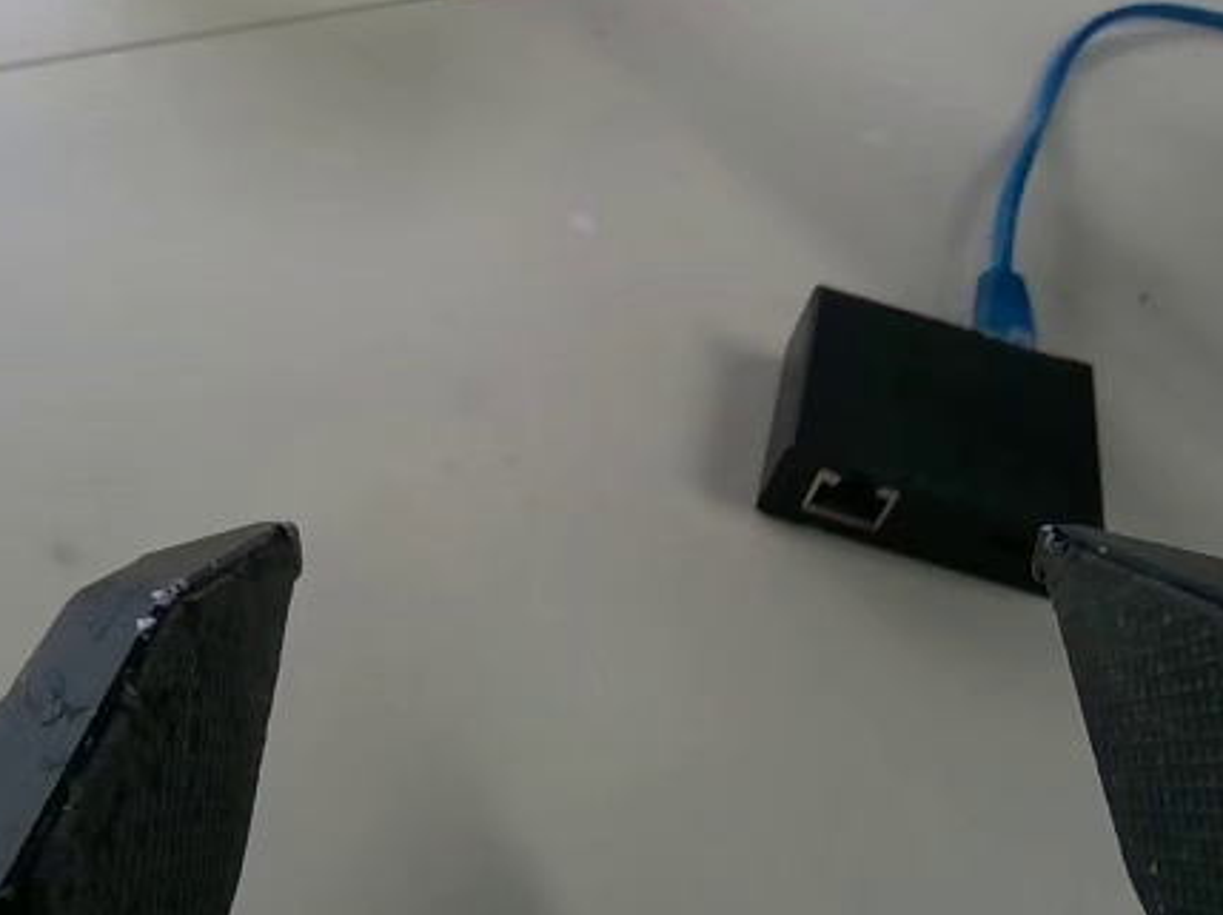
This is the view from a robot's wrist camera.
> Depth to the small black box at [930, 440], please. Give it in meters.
The z-distance from the camera to the small black box at [930, 440] is 0.176 m.
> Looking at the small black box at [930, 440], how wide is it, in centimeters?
Side to side, the width of the small black box at [930, 440] is about 5.2 cm.
